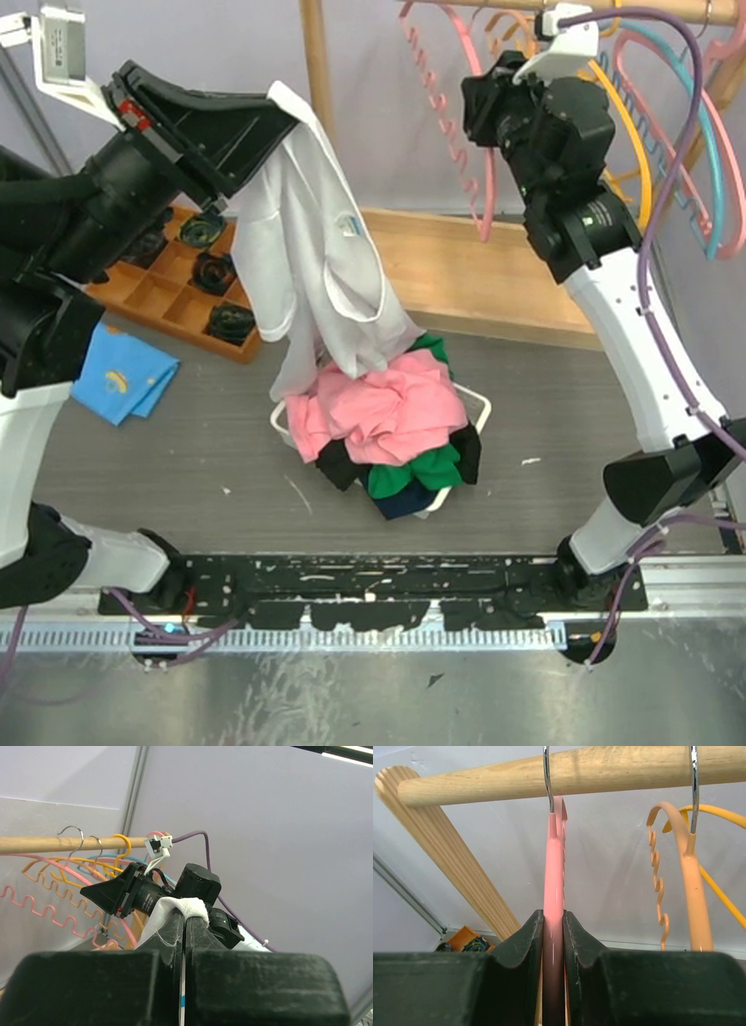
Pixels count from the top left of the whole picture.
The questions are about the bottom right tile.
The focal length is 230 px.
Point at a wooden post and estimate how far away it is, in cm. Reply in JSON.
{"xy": [449, 856], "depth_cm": 29.7}
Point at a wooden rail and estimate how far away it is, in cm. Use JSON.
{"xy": [606, 769], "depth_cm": 13.7}
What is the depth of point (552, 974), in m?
0.112
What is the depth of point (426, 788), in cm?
21.6
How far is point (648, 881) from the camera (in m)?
0.504
